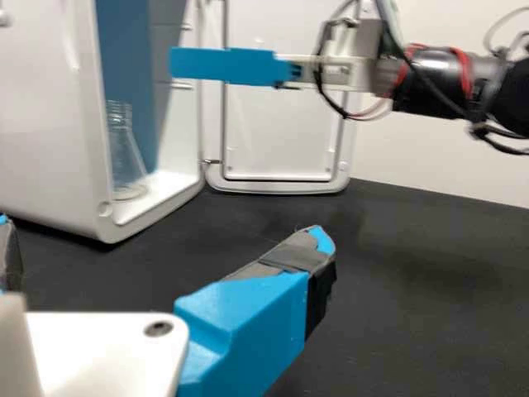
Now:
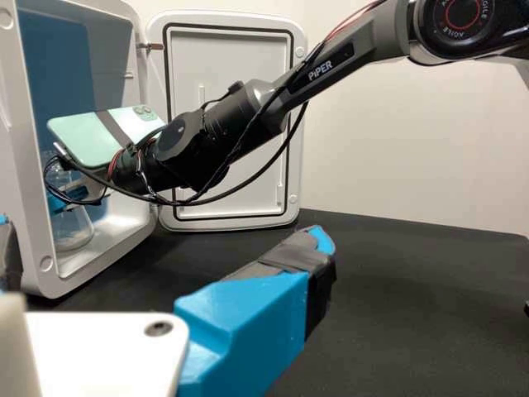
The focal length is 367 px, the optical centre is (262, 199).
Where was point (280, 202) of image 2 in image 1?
[329, 168]
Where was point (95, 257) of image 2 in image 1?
[148, 209]
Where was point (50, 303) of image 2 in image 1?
[105, 247]
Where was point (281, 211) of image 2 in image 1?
[329, 178]
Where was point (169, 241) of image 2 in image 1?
[216, 201]
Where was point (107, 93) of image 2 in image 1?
[163, 44]
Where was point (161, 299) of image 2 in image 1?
[209, 254]
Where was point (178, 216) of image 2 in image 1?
[226, 175]
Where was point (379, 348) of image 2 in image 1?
[432, 323]
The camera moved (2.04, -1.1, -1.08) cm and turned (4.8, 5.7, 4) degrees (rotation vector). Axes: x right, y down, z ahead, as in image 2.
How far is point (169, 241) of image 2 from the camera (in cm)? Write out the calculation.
Same point in image 1: (216, 201)
Lens distortion: small
Without the rotation = (216, 201) rotated by (-4.8, -5.7, -4) degrees = (179, 237)
Shift in x = 179 - 169 = 10 px
Pixels from centre = 179 - 262 = -83 px
Depth = (focal length * move right - pixels from centre * move ahead) / shift = (367 * 2.04 - (-83) * (-1.08)) / 10 = (748.68 - 89.64) / 10 = 659.04 / 10 = 65.9 cm
